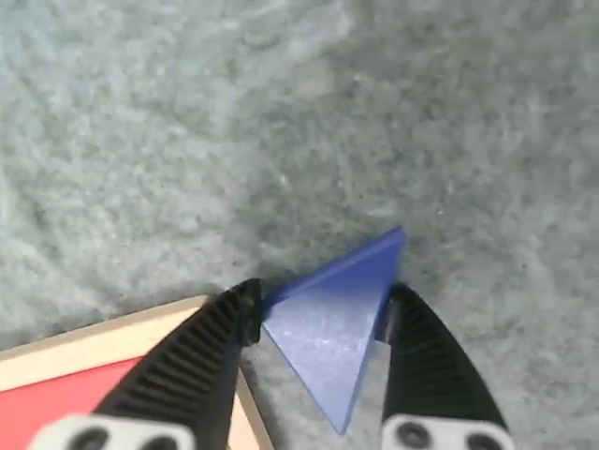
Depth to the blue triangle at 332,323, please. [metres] 0.111 m, roughly.
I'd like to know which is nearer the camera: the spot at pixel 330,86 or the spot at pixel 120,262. Looks like the spot at pixel 330,86.
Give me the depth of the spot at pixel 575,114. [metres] It's roughly 0.100 m from the lens.
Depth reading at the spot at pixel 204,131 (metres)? Somewhere near 0.112 m.
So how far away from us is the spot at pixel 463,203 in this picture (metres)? Roughly 0.110 m.
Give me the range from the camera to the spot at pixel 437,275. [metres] That's 0.116 m.
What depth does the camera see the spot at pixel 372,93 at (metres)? 0.104 m from the camera.
